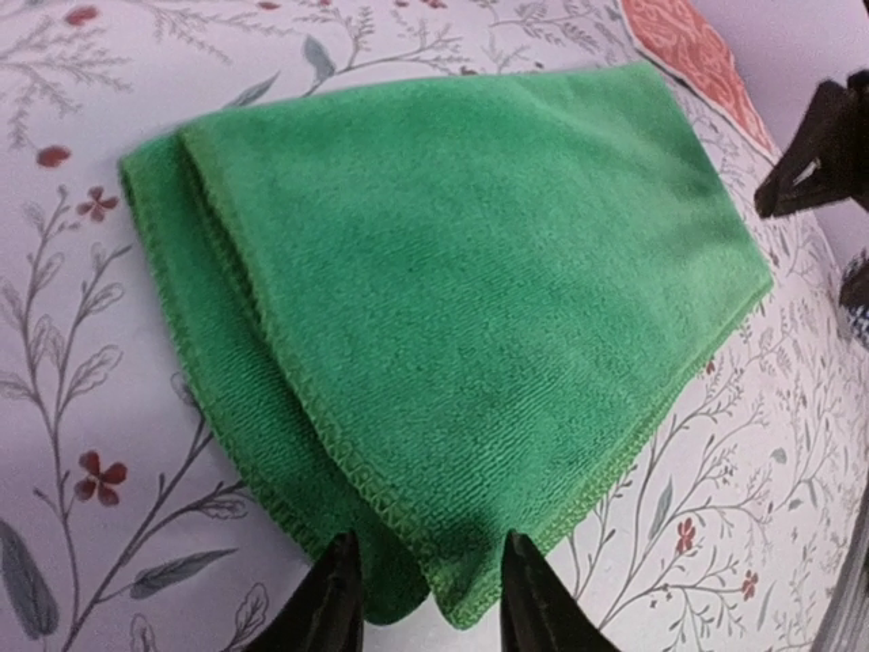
Question: How much must you move, and which ways, to put your fingers on the green towel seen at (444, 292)?
Answer: right: 0.3 centimeters, up: 3.9 centimeters, forward: 5.6 centimeters

